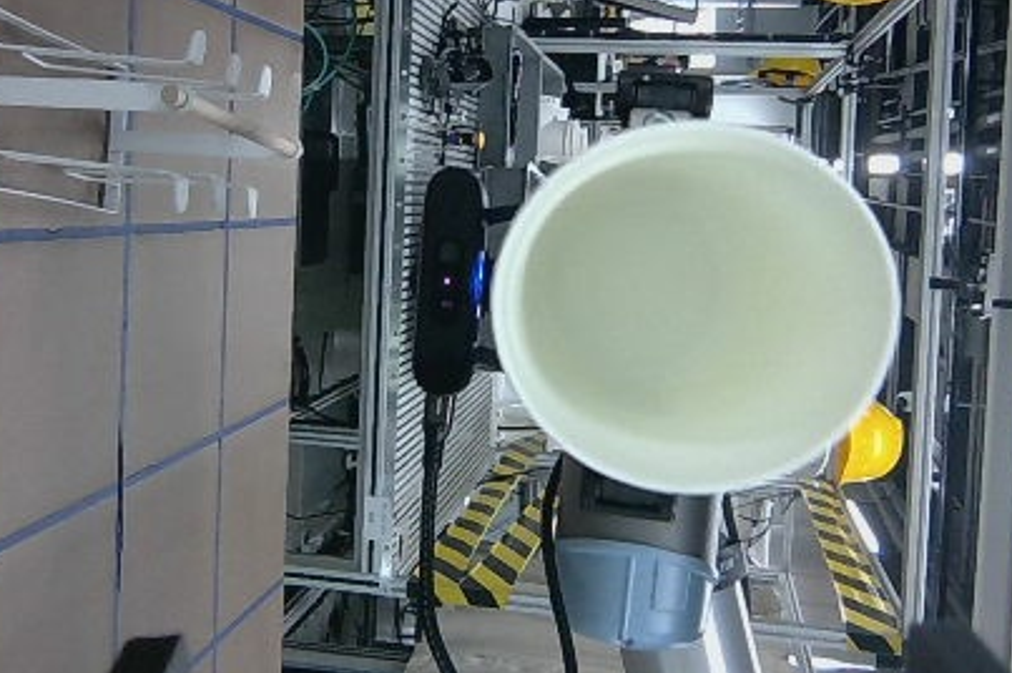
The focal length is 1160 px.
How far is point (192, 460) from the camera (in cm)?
124.2
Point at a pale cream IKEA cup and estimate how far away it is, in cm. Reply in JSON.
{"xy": [691, 300], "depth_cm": 36.6}
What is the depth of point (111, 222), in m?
1.044
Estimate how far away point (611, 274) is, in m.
0.363
